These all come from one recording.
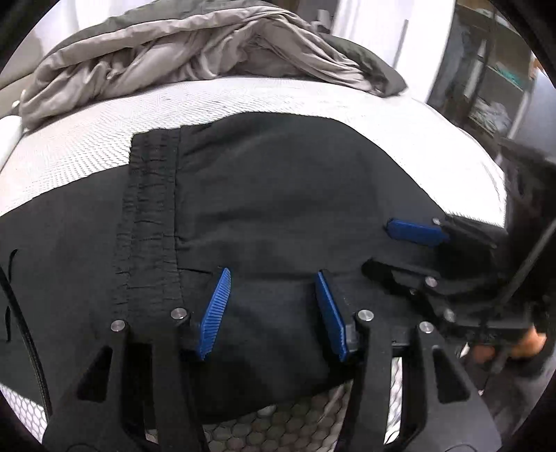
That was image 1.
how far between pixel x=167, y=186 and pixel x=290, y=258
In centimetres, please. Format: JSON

{"answer_cm": 12.2}

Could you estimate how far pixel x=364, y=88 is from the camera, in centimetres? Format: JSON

{"answer_cm": 69.2}

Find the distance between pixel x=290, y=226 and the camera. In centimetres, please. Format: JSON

{"answer_cm": 16.5}

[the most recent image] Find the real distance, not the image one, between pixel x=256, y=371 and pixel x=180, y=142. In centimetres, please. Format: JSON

{"answer_cm": 21.2}

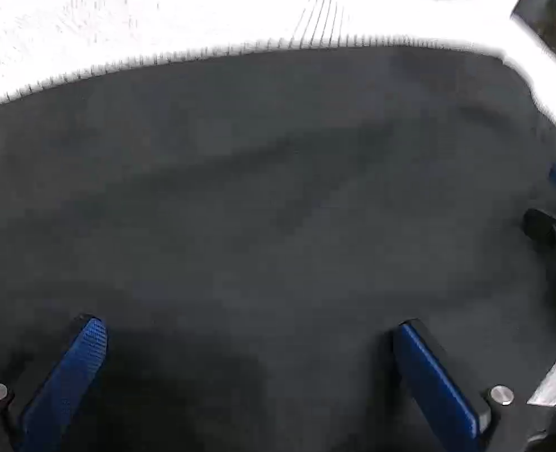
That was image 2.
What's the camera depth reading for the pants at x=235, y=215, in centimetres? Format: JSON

{"answer_cm": 16.3}

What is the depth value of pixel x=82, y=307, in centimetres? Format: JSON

{"answer_cm": 12.6}

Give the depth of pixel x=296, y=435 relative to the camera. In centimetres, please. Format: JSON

{"answer_cm": 11.4}

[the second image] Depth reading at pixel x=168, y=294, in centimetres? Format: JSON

{"answer_cm": 13.8}

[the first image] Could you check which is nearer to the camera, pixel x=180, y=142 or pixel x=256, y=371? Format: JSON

{"answer": "pixel x=256, y=371"}

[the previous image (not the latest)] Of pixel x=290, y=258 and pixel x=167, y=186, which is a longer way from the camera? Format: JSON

{"answer": "pixel x=167, y=186"}

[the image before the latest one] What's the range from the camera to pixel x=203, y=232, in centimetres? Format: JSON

{"answer_cm": 15.2}

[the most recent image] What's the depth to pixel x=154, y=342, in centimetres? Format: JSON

{"answer_cm": 12.6}

